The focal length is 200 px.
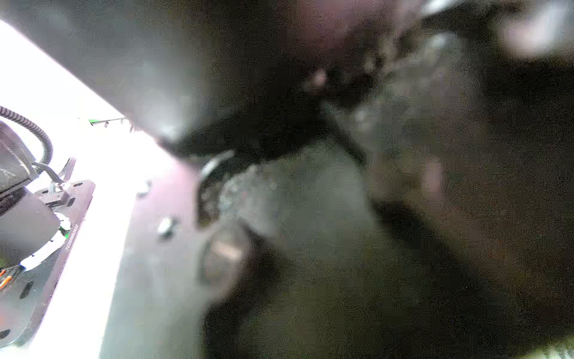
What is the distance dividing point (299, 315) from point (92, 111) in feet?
1.95

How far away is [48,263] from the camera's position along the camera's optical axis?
20.9cm

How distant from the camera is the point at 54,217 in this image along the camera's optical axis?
232 millimetres

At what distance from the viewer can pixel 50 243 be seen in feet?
0.71

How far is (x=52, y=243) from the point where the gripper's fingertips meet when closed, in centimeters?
28.1

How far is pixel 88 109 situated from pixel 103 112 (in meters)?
0.02

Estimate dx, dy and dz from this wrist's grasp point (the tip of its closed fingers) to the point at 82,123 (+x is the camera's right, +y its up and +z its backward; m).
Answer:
(-0.414, 0.149, -0.320)

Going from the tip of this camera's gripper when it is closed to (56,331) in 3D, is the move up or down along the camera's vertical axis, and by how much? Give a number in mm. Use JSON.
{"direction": "down", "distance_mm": 76}

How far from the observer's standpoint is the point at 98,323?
17.8 centimetres

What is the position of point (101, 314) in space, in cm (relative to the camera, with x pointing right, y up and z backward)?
(-16.6, -11.9, -18.3)

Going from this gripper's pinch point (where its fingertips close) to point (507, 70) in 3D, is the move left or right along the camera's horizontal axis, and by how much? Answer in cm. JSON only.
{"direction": "right", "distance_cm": 2.6}

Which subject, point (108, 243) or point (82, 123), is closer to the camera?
point (108, 243)

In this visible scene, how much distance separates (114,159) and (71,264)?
19.0 centimetres

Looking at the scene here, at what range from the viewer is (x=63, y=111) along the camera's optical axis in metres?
0.39

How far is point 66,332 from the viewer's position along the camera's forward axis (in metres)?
0.17

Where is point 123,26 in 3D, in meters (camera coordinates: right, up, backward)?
(-0.017, 0.014, -0.021)

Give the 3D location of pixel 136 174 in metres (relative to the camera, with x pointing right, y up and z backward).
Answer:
(-0.239, 0.000, -0.326)

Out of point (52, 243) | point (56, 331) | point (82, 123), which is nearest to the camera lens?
point (56, 331)

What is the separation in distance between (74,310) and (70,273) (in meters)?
0.04

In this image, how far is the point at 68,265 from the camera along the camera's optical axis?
21.5 centimetres

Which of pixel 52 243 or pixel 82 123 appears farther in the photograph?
pixel 82 123

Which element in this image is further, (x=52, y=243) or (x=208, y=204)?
(x=52, y=243)

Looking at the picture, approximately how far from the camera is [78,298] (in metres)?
0.19

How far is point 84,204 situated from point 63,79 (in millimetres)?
280

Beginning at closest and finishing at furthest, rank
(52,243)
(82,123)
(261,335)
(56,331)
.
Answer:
1. (261,335)
2. (56,331)
3. (52,243)
4. (82,123)

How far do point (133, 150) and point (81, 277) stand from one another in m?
0.23

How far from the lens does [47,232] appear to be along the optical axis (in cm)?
22.0
